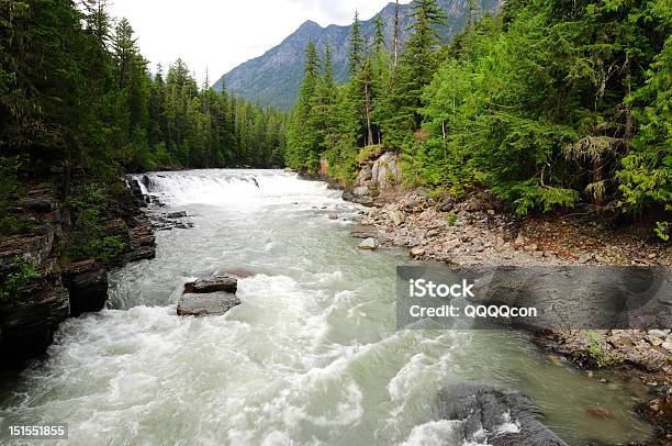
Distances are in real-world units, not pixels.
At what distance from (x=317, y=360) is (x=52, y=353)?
6.01m

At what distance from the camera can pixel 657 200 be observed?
30.8 ft

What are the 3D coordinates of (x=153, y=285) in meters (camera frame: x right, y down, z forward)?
(-6.23, 2.12, 12.24)

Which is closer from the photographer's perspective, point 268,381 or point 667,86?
point 268,381

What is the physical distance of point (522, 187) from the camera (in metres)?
12.1

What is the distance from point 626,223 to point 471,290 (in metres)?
5.06

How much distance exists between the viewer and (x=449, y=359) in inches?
316

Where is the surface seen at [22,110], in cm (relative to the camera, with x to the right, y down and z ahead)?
(-833, -299, 954)

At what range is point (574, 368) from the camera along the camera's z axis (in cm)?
730

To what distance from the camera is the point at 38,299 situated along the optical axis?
24.2ft

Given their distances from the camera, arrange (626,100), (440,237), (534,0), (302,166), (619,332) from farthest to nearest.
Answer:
(302,166) → (440,237) → (534,0) → (626,100) → (619,332)

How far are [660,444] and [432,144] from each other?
19.1 m

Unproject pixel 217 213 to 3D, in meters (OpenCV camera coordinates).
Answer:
(-8.90, -0.70, 27.08)

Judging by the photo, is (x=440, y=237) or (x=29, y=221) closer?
(x=29, y=221)

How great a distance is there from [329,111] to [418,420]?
135 ft

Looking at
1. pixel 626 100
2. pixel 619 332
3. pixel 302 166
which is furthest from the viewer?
pixel 302 166

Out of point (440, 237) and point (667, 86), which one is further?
point (440, 237)

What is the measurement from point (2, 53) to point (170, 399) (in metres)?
9.62

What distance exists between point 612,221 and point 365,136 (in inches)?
1113

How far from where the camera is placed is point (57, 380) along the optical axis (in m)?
7.26

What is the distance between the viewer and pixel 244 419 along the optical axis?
6355 millimetres

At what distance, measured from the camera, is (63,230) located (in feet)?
36.2

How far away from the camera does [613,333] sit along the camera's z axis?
7871 millimetres
